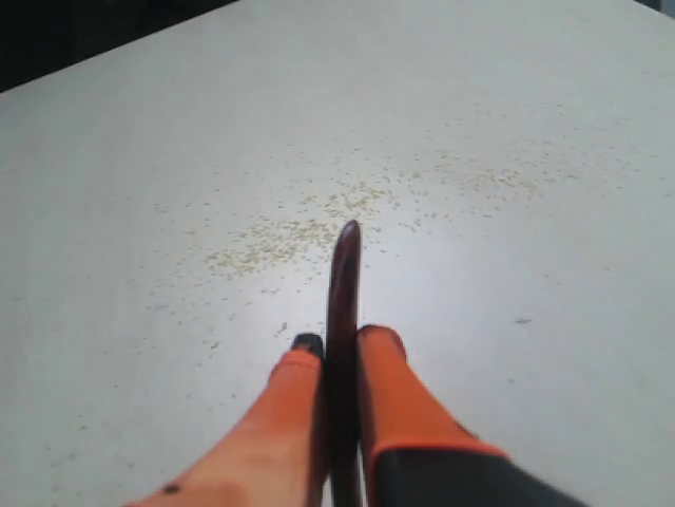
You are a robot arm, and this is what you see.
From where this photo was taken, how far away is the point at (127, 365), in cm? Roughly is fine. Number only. 28
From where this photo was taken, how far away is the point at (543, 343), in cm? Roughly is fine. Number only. 24
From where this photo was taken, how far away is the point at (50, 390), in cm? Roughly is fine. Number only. 28
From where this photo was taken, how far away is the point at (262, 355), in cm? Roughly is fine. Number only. 27
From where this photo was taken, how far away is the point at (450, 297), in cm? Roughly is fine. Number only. 27
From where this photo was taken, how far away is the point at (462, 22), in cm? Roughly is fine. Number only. 45
